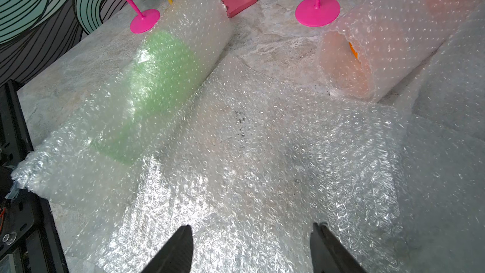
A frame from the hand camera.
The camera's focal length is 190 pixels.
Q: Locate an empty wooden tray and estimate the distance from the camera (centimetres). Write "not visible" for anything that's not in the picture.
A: not visible
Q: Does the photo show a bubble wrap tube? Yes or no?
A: yes
